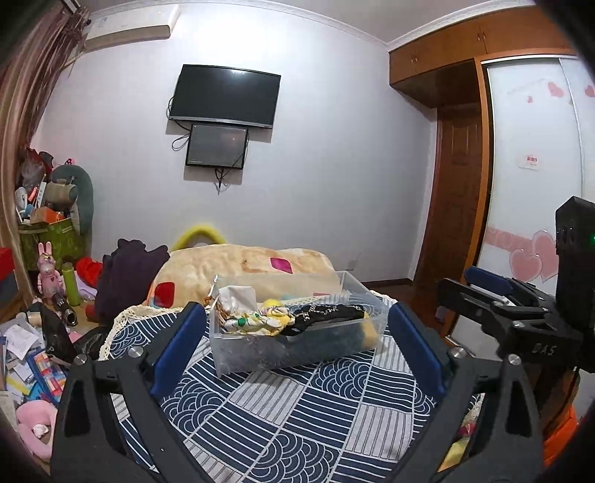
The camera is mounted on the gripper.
- the blue patterned tablecloth seen at [283, 416] depth (from camera): 0.20 meters
- which farther the TV seen at [223, 97] vs pixel [292, 235]: pixel [292, 235]
- pixel [333, 80]/pixel [450, 268] farther from lens: pixel [450, 268]
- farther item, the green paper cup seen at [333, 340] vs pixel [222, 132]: not in the image
